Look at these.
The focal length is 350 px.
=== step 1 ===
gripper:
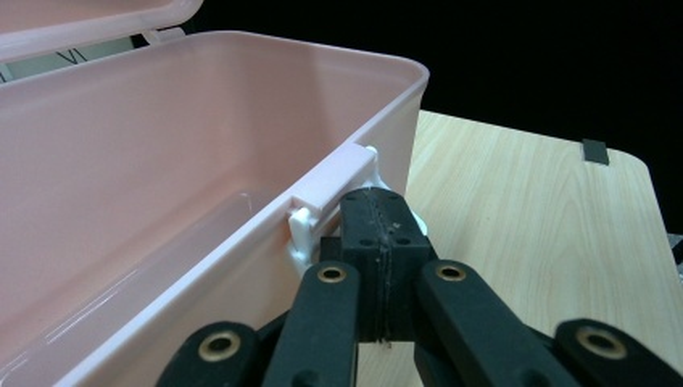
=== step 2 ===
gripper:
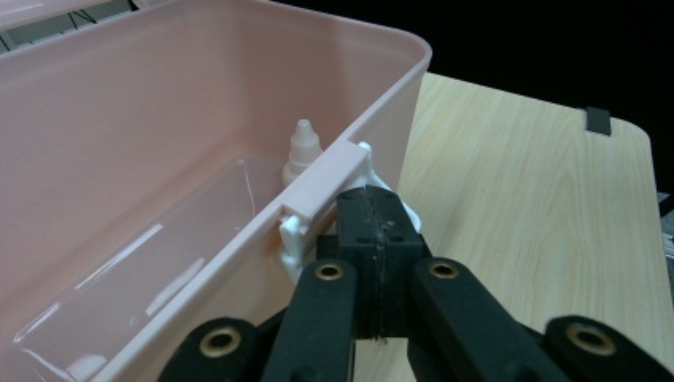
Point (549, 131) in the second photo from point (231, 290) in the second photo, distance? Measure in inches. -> About 13.8in.
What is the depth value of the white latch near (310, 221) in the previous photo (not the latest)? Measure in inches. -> About 3.1in.
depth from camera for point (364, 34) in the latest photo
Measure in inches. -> About 7.1in.
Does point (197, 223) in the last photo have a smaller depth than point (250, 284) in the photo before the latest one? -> No.
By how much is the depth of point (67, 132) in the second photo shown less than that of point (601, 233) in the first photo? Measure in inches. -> 3.4in.
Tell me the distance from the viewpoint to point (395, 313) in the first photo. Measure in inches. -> About 3.0in.
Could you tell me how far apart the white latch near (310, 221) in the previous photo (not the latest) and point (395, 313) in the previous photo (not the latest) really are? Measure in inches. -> About 1.1in.
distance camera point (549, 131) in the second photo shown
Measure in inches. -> About 13.1in.
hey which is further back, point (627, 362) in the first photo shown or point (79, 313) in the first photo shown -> Point (79, 313) in the first photo shown.
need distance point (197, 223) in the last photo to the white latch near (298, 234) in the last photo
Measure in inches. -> About 7.1in.
